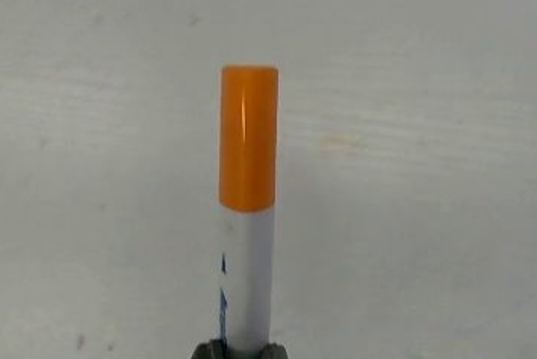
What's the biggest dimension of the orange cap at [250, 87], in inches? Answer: Around 1.2 in
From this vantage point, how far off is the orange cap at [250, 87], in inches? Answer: Around 4.7 in
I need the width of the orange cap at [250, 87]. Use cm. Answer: Around 1.1 cm
